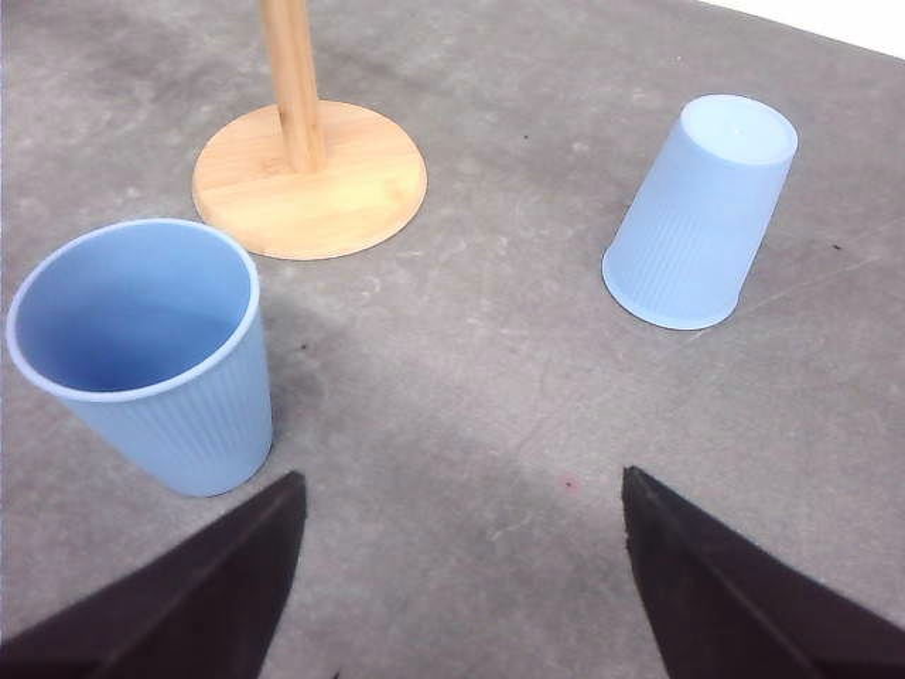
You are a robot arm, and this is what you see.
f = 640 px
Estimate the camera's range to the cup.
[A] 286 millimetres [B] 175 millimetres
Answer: A
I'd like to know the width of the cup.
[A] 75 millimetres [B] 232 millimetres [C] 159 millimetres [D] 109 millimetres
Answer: D
